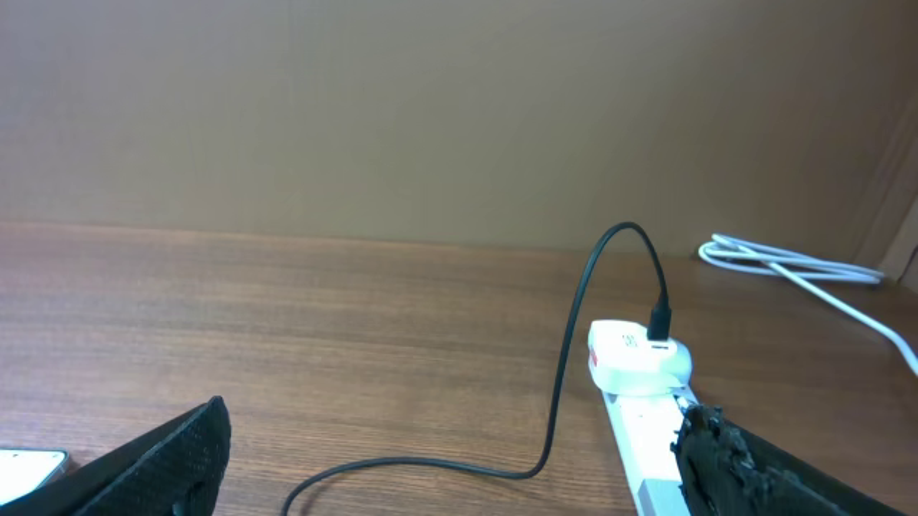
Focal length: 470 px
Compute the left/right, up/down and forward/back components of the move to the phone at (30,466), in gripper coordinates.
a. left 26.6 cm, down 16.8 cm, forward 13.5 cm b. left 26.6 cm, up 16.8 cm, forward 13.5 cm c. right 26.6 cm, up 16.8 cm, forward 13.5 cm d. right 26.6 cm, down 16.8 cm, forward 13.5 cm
a
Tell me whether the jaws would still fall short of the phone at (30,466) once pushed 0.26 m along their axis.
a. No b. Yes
a
